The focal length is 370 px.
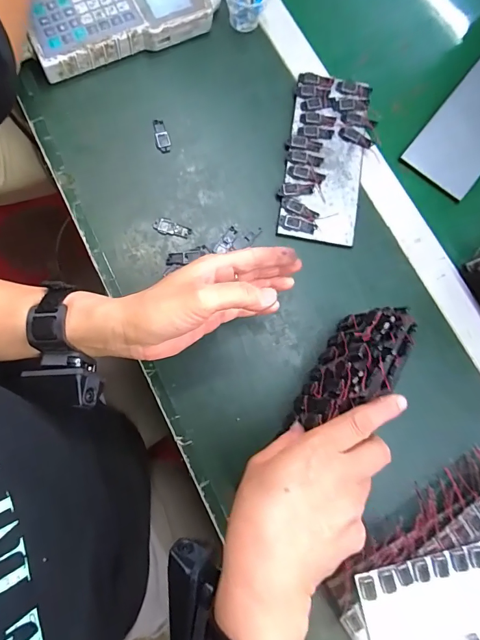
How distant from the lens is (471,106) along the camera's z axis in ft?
1.48

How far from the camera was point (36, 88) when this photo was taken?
1.214 feet

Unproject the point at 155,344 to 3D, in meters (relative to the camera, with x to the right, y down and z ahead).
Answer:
(-0.067, 0.016, 0.279)

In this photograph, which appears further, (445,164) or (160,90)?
(445,164)

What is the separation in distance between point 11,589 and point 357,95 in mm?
526

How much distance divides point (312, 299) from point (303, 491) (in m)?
0.20

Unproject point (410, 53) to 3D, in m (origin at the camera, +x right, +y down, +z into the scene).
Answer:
(0.199, -0.326, 0.458)

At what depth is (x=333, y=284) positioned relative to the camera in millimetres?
408

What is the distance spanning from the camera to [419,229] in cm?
43.0

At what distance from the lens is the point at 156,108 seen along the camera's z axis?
0.39 m

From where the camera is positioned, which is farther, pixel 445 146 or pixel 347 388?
pixel 445 146

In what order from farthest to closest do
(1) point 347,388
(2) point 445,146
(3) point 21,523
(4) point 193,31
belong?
1. (2) point 445,146
2. (4) point 193,31
3. (1) point 347,388
4. (3) point 21,523

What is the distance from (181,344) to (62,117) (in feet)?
0.96

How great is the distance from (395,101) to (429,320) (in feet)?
0.84

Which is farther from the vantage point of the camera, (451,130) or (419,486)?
(451,130)

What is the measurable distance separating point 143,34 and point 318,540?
0.49 m

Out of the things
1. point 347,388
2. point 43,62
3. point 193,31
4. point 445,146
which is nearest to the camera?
point 347,388

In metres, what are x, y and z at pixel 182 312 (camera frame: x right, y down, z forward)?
(-0.043, -0.007, 0.260)

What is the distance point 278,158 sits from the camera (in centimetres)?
40.8

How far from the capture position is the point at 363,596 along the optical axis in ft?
1.14

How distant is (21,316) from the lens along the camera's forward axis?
28.2cm

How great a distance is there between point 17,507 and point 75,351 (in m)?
0.11

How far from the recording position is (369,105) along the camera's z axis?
0.43m
